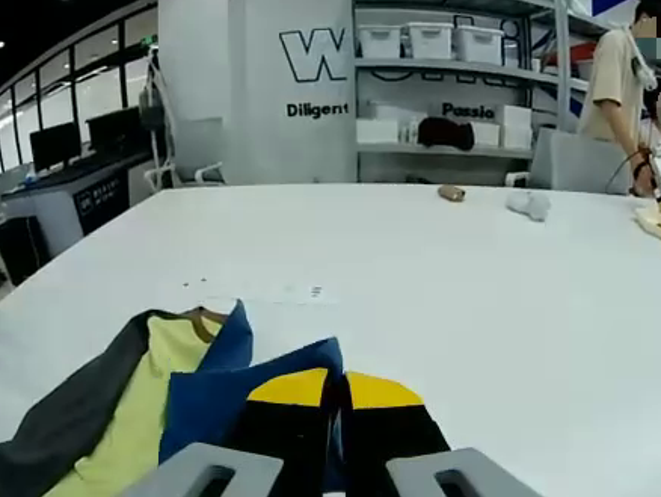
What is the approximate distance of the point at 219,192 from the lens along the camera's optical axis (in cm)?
99.8

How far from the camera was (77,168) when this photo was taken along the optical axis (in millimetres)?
1884

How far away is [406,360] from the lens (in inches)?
13.93

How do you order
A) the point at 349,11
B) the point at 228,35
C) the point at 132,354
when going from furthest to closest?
the point at 228,35
the point at 349,11
the point at 132,354

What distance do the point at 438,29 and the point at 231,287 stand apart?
188.0 cm

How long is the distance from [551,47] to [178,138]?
126.72 inches

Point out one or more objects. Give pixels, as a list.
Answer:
- person [613, 74]
- blue sleeve [216, 395]

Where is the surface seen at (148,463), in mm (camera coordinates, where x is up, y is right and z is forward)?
(-210, -170, 217)

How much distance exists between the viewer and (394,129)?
1.881m

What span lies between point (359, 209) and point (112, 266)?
60.7 centimetres

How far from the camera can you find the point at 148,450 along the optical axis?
0.229m

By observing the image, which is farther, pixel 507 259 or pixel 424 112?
pixel 424 112

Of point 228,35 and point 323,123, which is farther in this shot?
point 323,123

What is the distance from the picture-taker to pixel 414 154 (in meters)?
2.293

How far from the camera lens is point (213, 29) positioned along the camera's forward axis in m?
1.899

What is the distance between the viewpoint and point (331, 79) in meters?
2.270

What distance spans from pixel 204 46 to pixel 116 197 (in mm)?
1351

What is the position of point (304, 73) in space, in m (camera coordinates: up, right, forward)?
(1.394, -0.206, 2.266)
